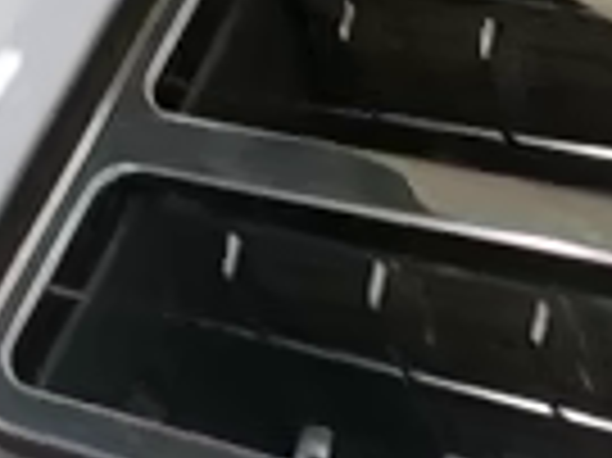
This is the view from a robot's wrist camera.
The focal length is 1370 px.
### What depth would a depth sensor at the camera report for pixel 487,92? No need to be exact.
Looks like 0.22 meters.

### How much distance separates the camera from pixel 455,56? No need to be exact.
It's about 0.22 meters away.

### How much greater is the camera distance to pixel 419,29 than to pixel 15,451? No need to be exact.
It's 0.03 meters deeper.

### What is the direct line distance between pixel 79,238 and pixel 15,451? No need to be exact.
About 0.03 meters.

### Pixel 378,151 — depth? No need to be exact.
0.20 meters from the camera.

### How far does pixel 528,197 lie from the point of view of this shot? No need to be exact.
Close to 0.19 meters.

